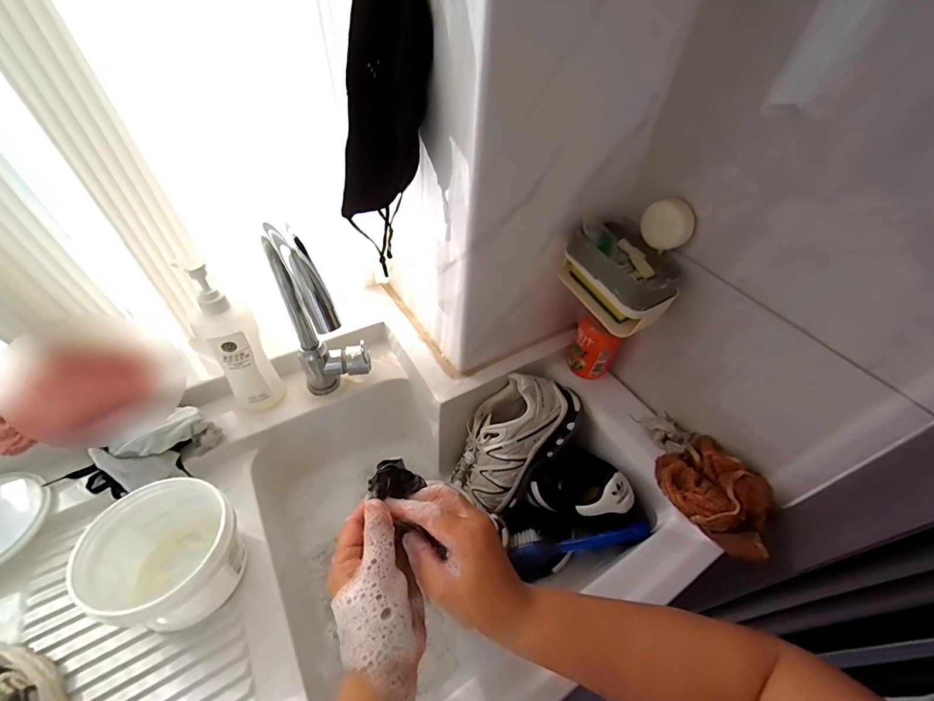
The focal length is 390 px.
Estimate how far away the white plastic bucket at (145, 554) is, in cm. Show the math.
Edge pixels: (68, 560), (246, 558)
True size ≈ 17.7 cm
Size in pixels = sqrt((246 - 68)^2 + (560 - 558)^2) = 178 px
Depth = focal length * true size / size in pixels = 390 * 17.7 / 178 = 38.8 cm
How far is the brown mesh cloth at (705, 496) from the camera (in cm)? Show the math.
Edge pixels: (637, 420), (765, 524)
True size ≈ 20.3 cm
Size in pixels = sqrt((765 - 637)^2 + (524 - 420)^2) = 165 px
Depth = focal length * true size / size in pixels = 390 * 20.3 / 165 = 48.0 cm
